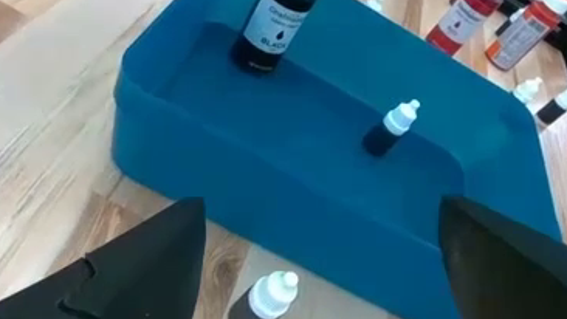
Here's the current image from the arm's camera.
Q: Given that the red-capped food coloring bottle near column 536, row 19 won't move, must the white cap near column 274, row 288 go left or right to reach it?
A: Right.
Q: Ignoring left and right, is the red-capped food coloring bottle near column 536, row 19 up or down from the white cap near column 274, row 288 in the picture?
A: Up.
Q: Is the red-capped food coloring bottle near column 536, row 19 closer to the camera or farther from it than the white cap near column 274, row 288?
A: Farther.
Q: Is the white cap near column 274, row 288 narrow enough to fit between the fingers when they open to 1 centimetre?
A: No.
